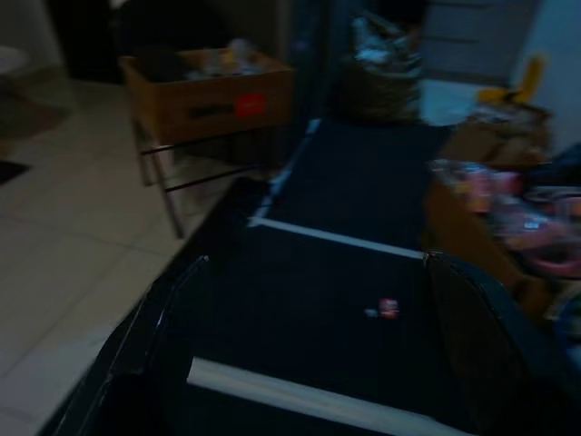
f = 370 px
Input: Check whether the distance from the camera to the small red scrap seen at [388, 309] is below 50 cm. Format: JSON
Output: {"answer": false}
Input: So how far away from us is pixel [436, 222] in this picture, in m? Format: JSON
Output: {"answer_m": 1.077}
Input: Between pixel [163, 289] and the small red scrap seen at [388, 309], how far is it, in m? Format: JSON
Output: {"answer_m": 1.009}
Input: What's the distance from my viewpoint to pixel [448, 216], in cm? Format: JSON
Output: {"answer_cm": 101.1}
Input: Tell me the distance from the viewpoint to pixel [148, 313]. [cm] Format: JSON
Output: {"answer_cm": 7.5}
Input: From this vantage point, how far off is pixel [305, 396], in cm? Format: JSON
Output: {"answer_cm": 80.5}
